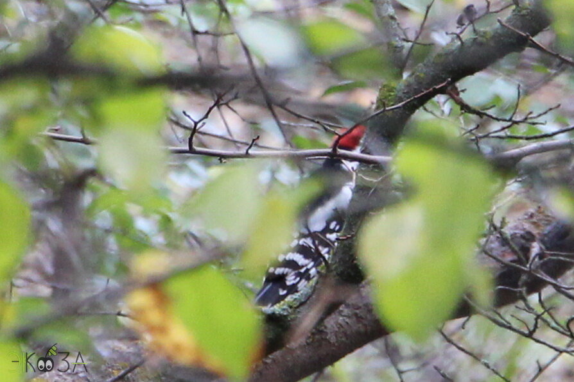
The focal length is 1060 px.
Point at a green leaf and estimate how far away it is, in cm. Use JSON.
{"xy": [428, 238], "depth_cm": 40.4}
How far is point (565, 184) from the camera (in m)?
0.471
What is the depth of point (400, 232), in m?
0.407
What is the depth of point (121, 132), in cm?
42.0
